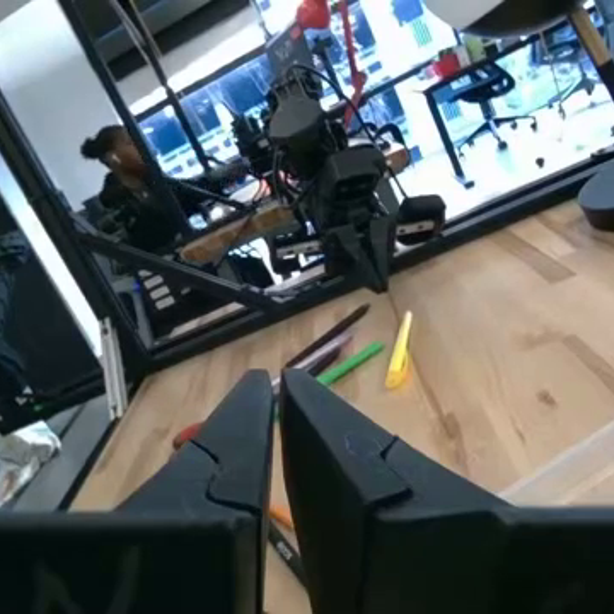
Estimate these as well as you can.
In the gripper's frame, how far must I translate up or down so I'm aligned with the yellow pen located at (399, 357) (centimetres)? Down 17.1 cm.
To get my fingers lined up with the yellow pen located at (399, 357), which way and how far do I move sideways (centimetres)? Right 14.6 cm.
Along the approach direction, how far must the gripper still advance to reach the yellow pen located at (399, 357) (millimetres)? 376 mm.
